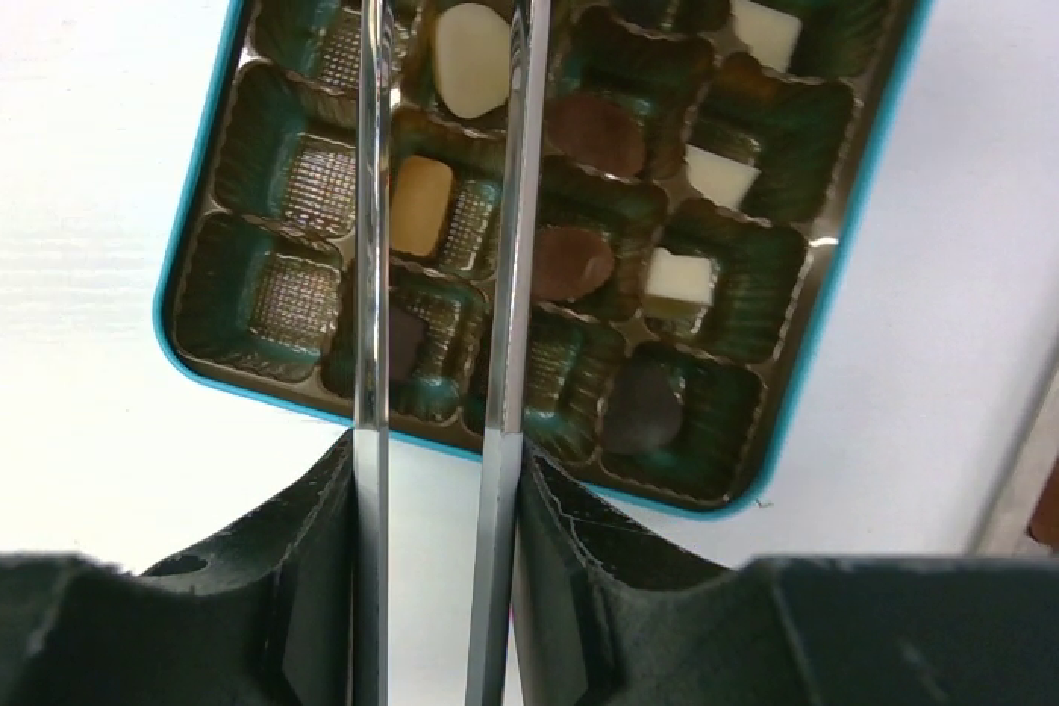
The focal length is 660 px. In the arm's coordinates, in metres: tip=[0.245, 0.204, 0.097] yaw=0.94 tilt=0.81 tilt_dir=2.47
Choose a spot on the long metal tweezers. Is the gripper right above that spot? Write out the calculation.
Long metal tweezers: at (520, 158)
Spot straight below the gripper: (431, 409)
Offset right in the image ≈ 0.013 m
Offset up in the image ≈ 0.057 m
Image right, in the arm's axes = (cos(yaw), sin(yaw)) = (cos(0.94), sin(0.94)) = (0.590, 0.808)
Image up, in the arm's axes = (-sin(yaw), cos(yaw)) = (-0.808, 0.590)
Move = offset right × image right + offset up × image up = 0.013 × (0.590, 0.808) + 0.057 × (-0.808, 0.590) = (-0.038, 0.044) m
New position = tip + move = (0.245, 0.204) + (-0.038, 0.044) = (0.207, 0.248) m
Distance to move = √((-0.038)² + 0.044²) = 0.058 m
Lined up (within 0.02 m)? 0.058 ≥ 0.02, so no
